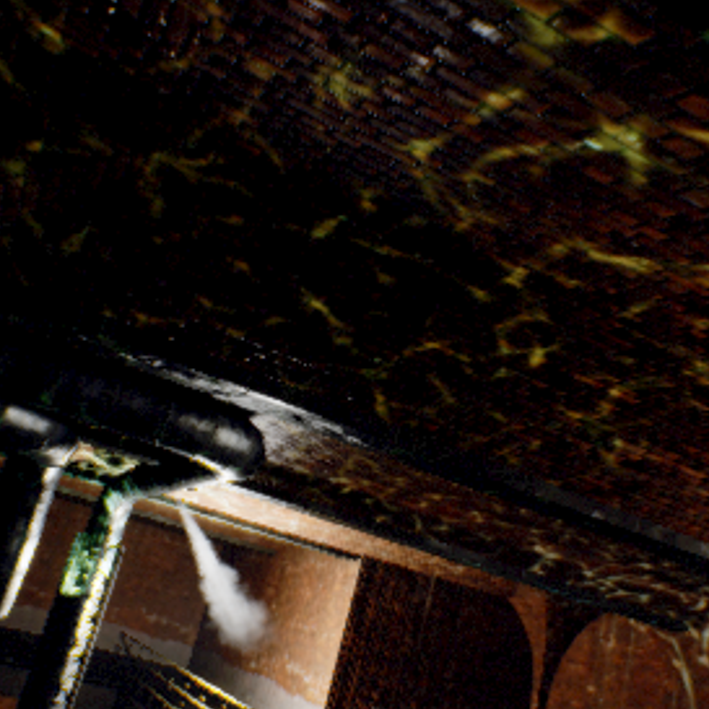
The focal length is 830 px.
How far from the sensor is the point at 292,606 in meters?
19.1

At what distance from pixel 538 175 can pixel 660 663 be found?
575 inches

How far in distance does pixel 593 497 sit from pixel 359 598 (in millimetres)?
10392

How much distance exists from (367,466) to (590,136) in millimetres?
7309

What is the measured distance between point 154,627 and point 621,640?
1398 cm

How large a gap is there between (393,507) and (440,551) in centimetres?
141

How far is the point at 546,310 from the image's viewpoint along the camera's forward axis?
4.66 meters

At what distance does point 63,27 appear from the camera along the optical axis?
3350mm

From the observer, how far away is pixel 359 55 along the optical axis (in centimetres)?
293

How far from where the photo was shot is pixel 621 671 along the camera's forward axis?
16.2 metres

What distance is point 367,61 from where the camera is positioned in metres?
2.95

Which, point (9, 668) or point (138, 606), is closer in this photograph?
point (9, 668)

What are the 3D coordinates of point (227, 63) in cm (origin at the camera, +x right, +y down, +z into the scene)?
(-50, -112, 328)

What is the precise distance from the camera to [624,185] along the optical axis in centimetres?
321

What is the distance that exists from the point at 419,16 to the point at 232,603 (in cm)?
2220

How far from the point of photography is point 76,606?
14.3 metres

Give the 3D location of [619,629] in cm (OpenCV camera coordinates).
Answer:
(537, 559, 1667)

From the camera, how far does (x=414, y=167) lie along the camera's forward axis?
3.63 m

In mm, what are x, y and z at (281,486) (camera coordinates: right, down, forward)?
(-989, 1789, 11121)

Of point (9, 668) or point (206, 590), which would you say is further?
point (206, 590)
